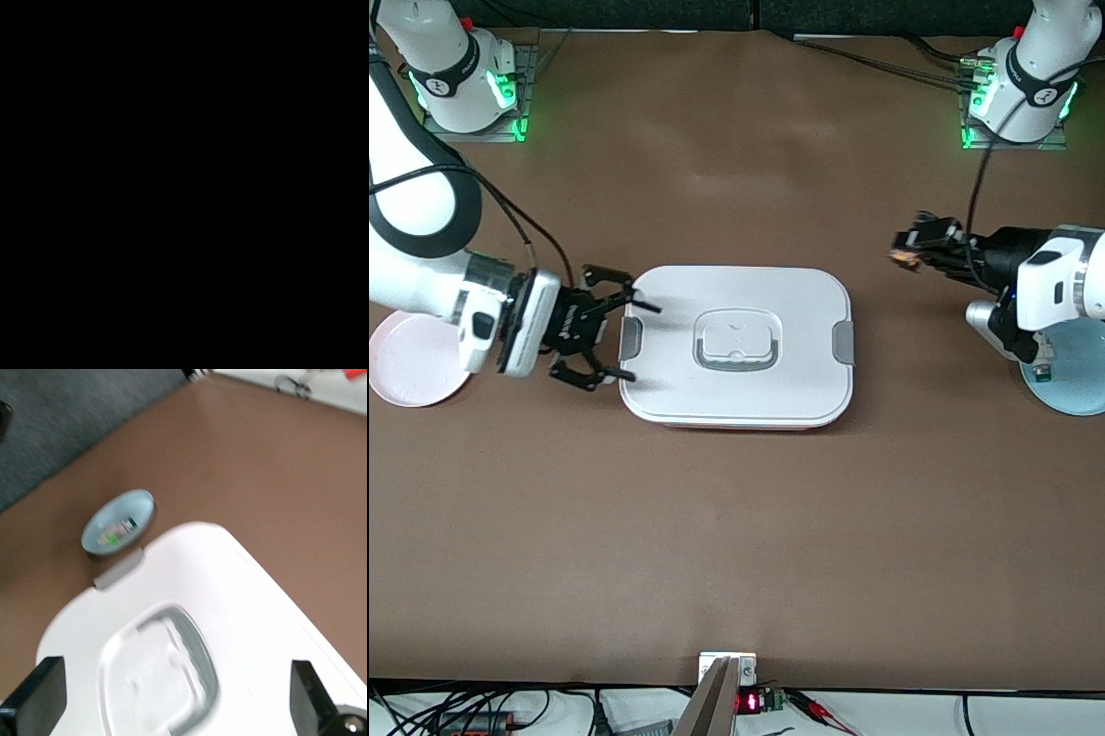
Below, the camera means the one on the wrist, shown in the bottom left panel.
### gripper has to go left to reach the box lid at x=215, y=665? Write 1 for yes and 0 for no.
0

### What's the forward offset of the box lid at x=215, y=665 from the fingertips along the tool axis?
10.8 centimetres

